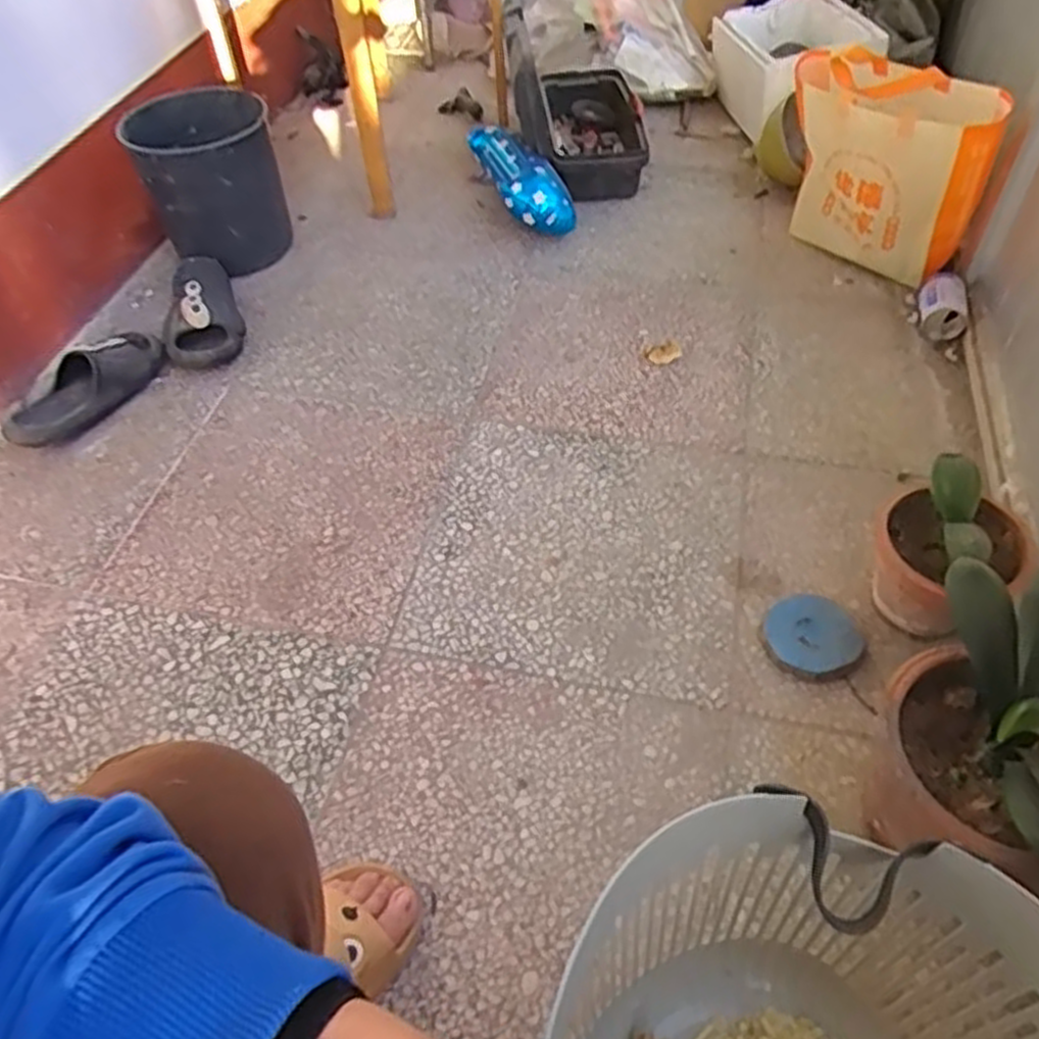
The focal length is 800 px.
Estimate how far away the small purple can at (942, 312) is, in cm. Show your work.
Opposite edges: (942, 272), (942, 343)
Physical span: about 11.2 cm
Span in the image = 343 - 272 = 71 px
Distance = focal length * physical span / span in the image = 800 * 11.2 / 71 = 126.2 cm
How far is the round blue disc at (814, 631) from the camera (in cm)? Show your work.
Opposite edges: (761, 637), (864, 637)
Physical span: about 11.7 cm
Span in the image = 864 - 761 = 103 px
Distance = focal length * physical span / span in the image = 800 * 11.7 / 103 = 90.9 cm
